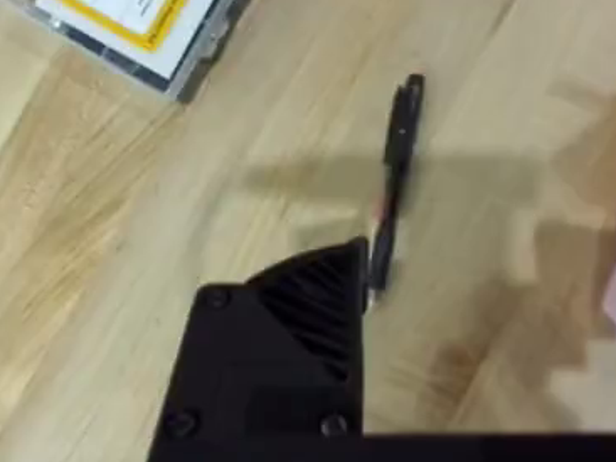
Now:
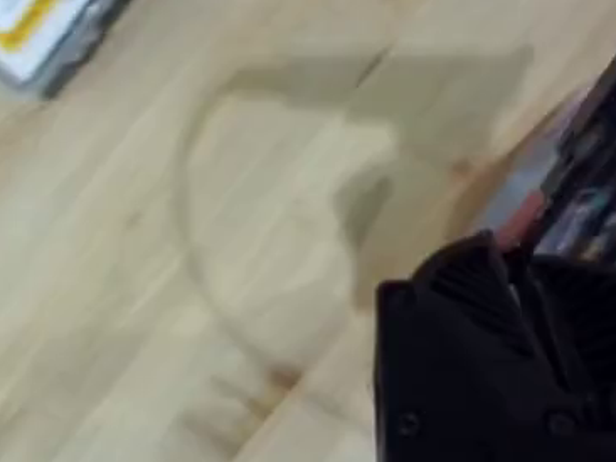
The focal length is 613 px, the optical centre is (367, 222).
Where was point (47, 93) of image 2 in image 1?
[184, 95]
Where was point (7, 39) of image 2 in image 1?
[145, 40]
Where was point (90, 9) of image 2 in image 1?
[219, 0]
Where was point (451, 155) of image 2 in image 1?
[603, 90]
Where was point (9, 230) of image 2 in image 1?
[158, 241]
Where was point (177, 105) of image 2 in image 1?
[310, 87]
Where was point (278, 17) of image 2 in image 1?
out of view
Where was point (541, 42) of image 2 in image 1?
out of view
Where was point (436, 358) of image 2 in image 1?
on the gripper
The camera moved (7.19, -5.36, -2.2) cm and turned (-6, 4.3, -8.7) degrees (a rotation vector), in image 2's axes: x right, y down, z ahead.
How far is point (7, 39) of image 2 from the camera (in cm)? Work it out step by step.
Same point in image 1: (145, 40)
Lens distortion: small
Corrected for the turn = (145, 40) rotated by (6, -4.3, 8.7) degrees = (119, -77)
Disparity in y = -77 - 39 = -116 px
Pixels from centre = -77 - 222 = -299 px
Depth = (focal length * move down - pixels from centre * move ahead) / disparity = (613 * (-5.36) - (-299) * (-2.2)) / (-116) = (-3285.68 - 657.8) / (-116) = -3943.48 / (-116) = 34.0 cm
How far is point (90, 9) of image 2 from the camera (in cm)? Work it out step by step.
Same point in image 1: (219, 0)
Lens distortion: small
Corrected for the turn = (219, 0) rotated by (6, -4.3, 8.7) degrees = (204, -106)
Disparity in y = -106 - 9 = -115 px
Pixels from centre = -106 - 222 = -328 px
Depth = (focal length * move down - pixels from centre * move ahead) / disparity = (613 * (-5.36) - (-328) * (-2.2)) / (-115) = (-3285.68 - 721.6) / (-115) = -4007.28 / (-115) = 34.8 cm
